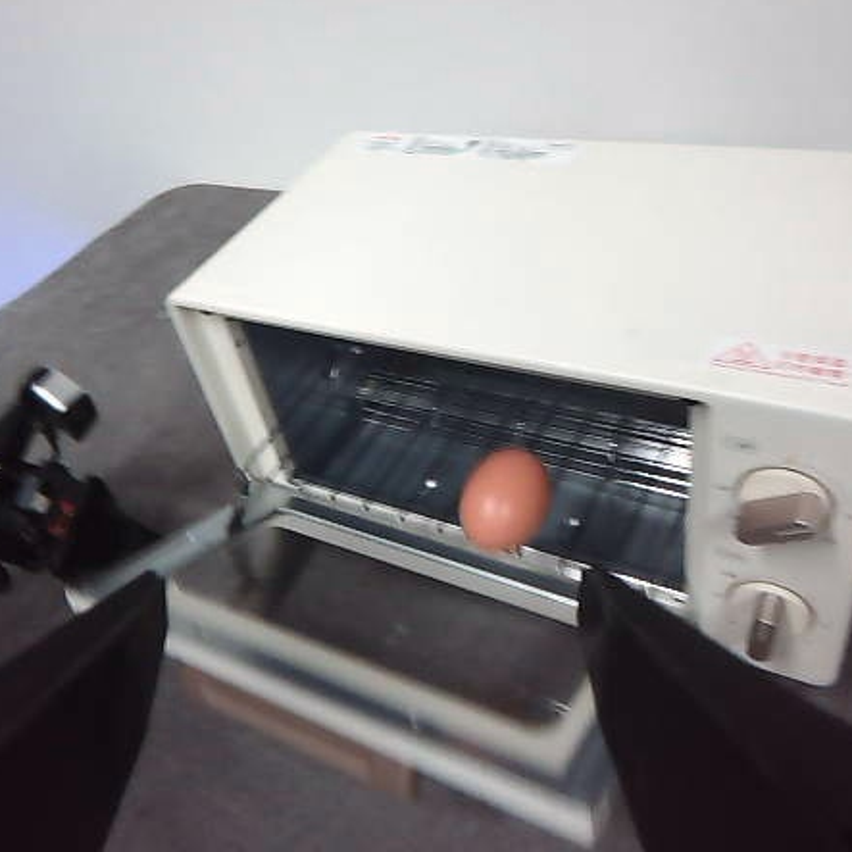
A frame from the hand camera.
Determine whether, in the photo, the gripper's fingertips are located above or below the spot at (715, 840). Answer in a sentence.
The gripper's fingertips appear above the spot at (715, 840) in the photo.

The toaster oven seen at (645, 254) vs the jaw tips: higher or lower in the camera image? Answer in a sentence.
The toaster oven seen at (645, 254) is higher in the camera image.

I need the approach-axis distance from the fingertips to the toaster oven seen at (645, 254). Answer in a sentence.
Along the gripper's pointing direction, the toaster oven seen at (645, 254) lies ahead of the fingertips by 31.6 cm.

